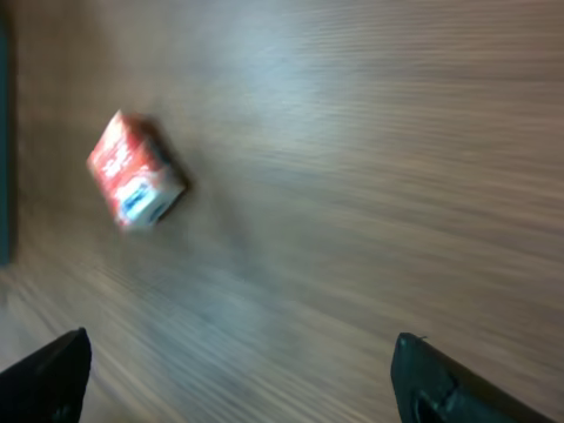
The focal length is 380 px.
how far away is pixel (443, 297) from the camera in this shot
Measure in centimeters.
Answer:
Roughly 19.1 cm.
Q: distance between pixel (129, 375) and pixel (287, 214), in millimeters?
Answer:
Around 234 mm.
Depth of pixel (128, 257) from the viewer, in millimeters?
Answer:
It's 319 mm away.
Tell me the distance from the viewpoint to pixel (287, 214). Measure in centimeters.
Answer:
The depth is 23.1 cm.
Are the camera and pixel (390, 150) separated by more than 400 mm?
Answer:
No.
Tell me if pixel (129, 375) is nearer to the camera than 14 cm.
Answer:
No.
